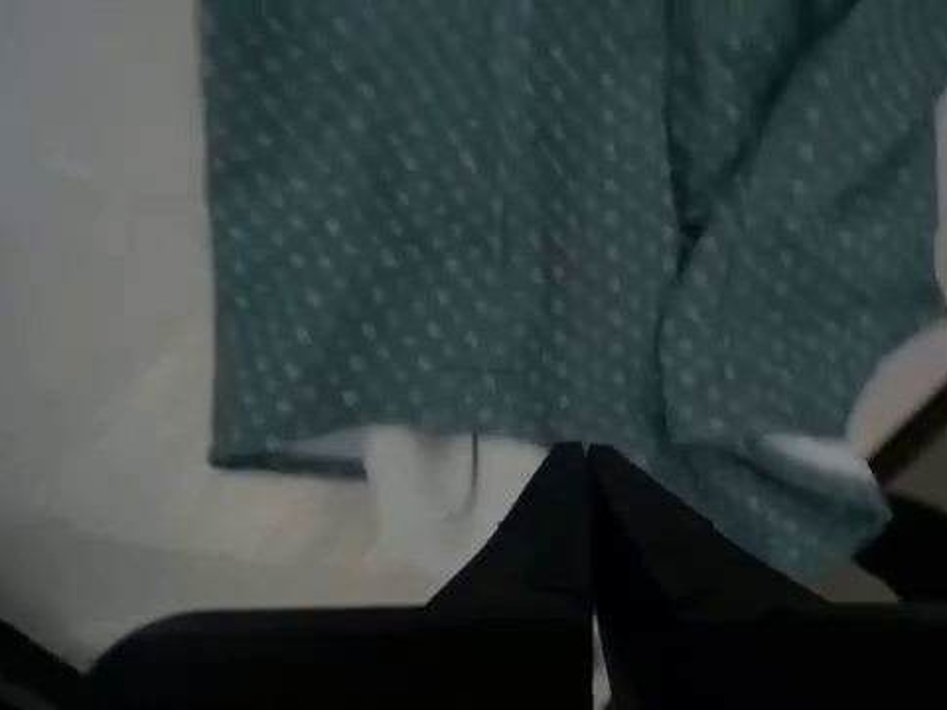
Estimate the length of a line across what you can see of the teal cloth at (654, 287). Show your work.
Actual span ~ 25.1 cm
Opposite edges: (218, 287), (938, 287)
Span in the image = 938 - 218 = 720 px
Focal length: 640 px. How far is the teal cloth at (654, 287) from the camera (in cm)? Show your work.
Depth = focal length * actual span / span in the image = 640 * 25.1 / 720 = 22.3 cm
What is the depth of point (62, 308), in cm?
19.4
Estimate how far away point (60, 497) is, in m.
0.205
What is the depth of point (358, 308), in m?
0.205
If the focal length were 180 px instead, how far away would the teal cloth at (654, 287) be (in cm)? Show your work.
Depth = focal length * actual span / span in the image = 180 * 25.1 / 720 = 6.3 cm
